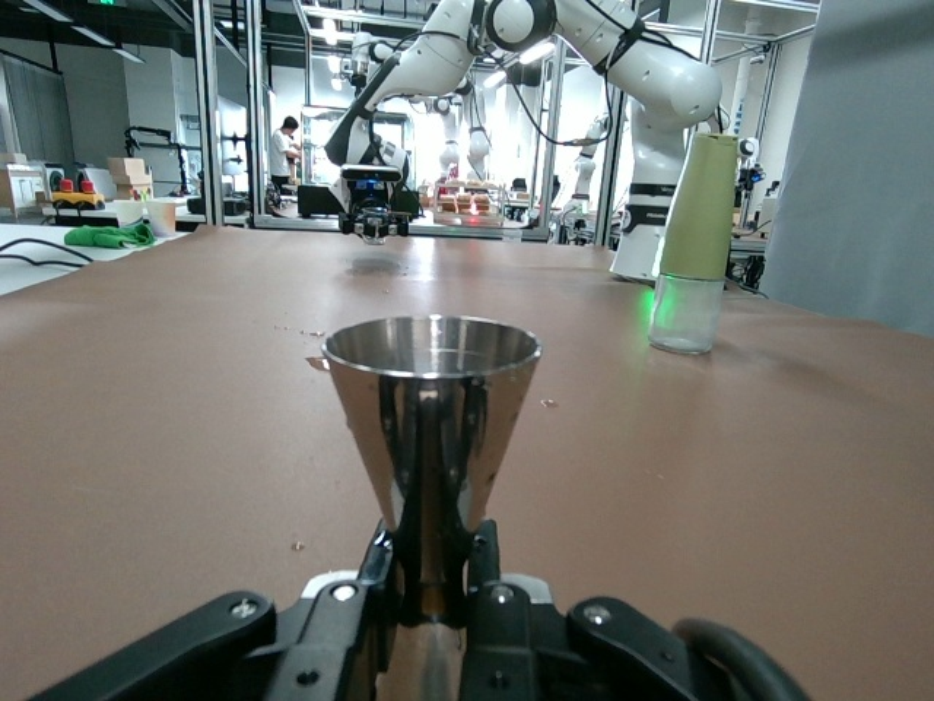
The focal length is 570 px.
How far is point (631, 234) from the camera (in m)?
1.12
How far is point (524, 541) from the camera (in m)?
0.28
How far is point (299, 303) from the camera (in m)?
0.75
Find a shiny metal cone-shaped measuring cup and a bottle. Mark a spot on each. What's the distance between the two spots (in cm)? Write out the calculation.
Shiny metal cone-shaped measuring cup: at (432, 387), depth ≈ 10.2 cm
Bottle: at (695, 249), depth ≈ 60.1 cm
Gap across the image ≈ 27.4 cm
Depth gap = 60.1 − 10.2 = 49.9 cm
Straight-line distance = √(gap across the image² + depth gap²) = √(27.4² + 49.9²) = 56.9 cm
